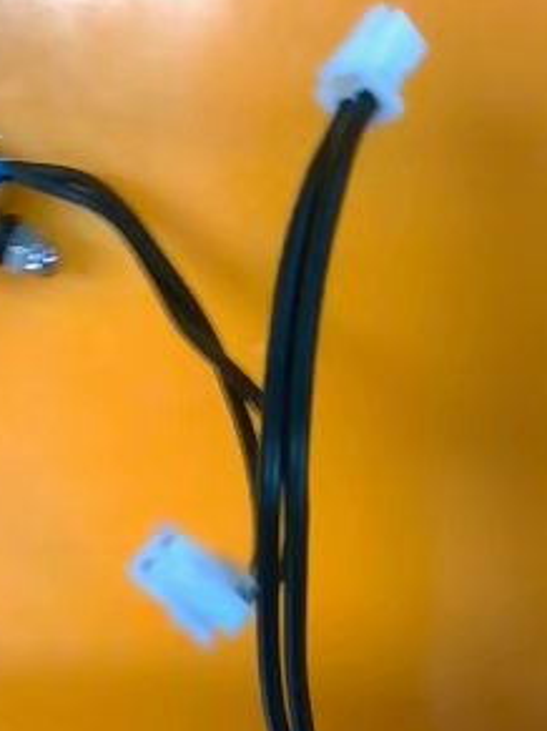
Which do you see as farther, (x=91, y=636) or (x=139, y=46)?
(x=91, y=636)

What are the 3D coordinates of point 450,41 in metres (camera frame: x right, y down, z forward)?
(0.021, -0.037, 0.120)

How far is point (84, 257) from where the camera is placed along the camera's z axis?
12.6cm

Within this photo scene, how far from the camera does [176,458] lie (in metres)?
0.135

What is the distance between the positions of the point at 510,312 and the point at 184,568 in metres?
0.057

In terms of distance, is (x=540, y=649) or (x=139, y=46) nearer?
(x=139, y=46)

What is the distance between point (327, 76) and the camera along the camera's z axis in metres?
0.120

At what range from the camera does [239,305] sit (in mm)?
129

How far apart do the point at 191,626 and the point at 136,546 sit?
1.5cm

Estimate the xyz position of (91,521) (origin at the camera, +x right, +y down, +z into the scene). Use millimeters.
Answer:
(-25, 22, 137)

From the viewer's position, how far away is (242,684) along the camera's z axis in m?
0.146

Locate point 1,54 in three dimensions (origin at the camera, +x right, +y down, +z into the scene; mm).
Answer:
(-30, -34, 119)

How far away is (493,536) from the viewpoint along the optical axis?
0.140 m

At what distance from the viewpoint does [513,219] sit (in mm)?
126

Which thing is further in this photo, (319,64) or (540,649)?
(540,649)

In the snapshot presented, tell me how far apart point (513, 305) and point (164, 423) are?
0.159ft

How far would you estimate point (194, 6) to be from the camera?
0.387 ft

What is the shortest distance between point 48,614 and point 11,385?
0.112 ft

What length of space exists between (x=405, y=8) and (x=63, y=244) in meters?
0.049

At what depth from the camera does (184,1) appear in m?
0.118

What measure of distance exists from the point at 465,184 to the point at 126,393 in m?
0.051
